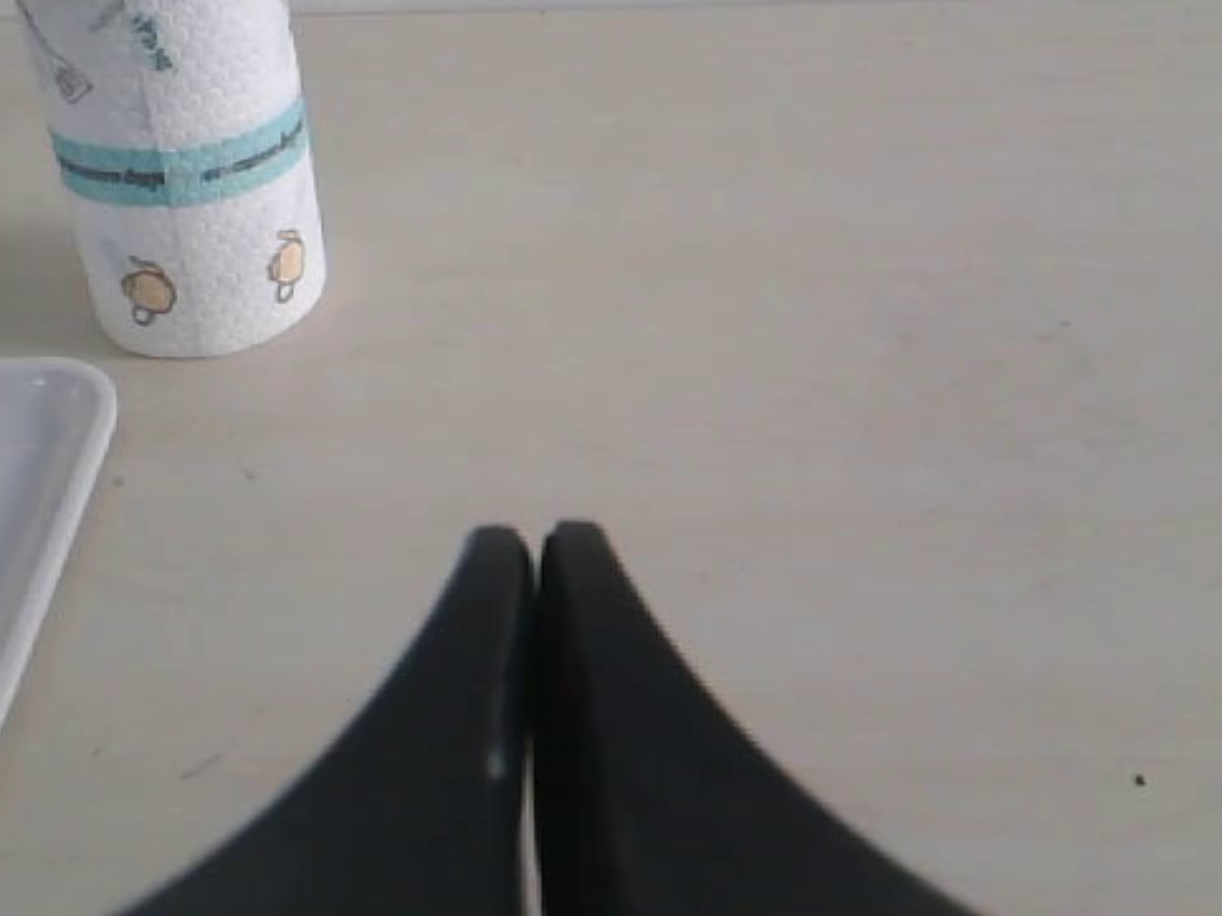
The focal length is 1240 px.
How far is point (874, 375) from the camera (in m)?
0.412
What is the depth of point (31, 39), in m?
0.375
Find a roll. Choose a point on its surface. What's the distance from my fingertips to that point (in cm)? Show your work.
Where the fingertips would meet: pixel (539, 614), depth ~ 12.0 cm
Roll: pixel (145, 31), depth ~ 36.2 cm
Forward = object depth - fingertip depth = 36.2 - 12.0 = 24.2 cm
Right of the fingertips ~ -11.5 cm
Down from the fingertips ~ -10.5 cm
Total distance = sqrt(forward**2 + right**2 + down**2) = sqrt(24.2**2 + (-11.5)**2 + (-10.5)**2) = 28.8 cm
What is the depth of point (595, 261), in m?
0.471
